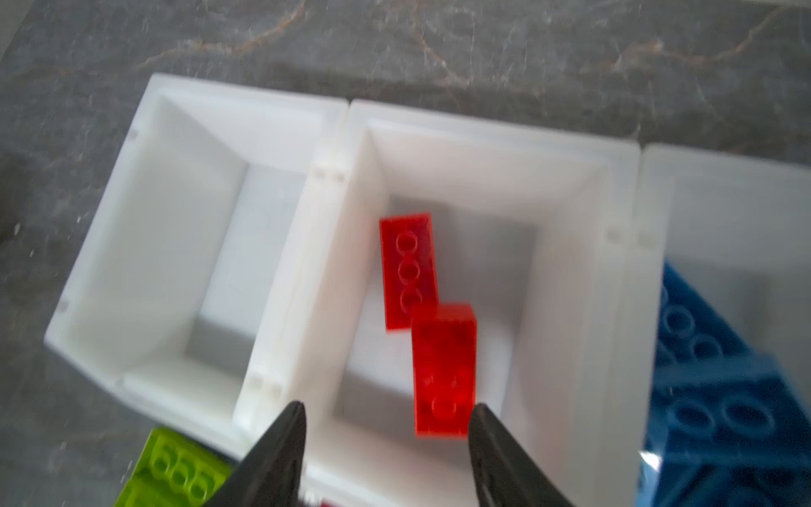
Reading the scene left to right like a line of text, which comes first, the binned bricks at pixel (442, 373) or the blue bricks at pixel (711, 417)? The binned bricks.
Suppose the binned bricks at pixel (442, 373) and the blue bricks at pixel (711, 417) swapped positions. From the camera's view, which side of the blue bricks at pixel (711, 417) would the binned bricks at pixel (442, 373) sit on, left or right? Right.
